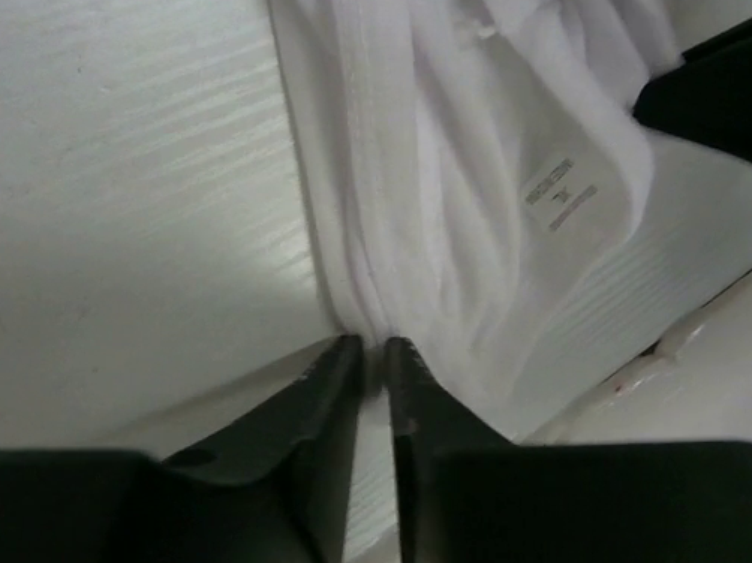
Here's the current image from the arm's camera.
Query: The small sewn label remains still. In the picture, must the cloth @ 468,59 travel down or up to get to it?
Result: Down.
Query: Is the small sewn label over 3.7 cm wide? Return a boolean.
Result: False
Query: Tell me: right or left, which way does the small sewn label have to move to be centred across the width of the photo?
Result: Left.
